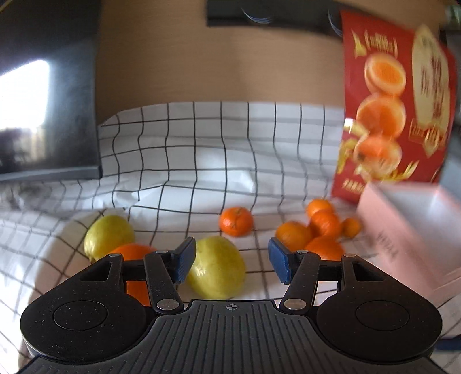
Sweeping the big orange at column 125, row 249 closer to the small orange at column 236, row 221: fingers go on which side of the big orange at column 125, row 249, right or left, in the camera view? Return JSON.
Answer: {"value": "left"}
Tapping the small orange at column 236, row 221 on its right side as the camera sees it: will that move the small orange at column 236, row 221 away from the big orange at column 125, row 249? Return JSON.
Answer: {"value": "no"}
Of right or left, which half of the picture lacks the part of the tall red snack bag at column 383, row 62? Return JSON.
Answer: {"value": "left"}
